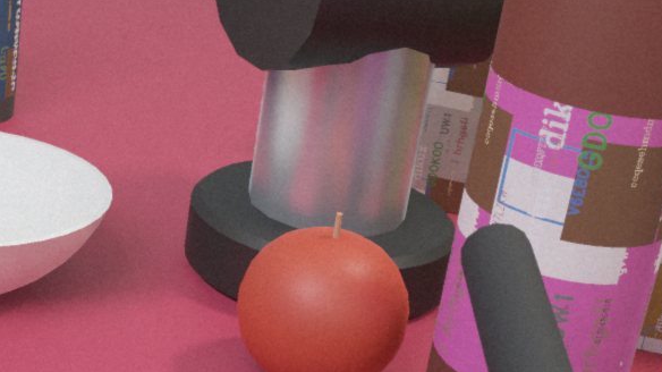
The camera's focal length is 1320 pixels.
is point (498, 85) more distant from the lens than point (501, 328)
yes

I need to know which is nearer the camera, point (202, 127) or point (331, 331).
point (331, 331)

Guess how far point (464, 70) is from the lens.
about 28.7 inches

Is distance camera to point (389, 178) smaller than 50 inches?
yes

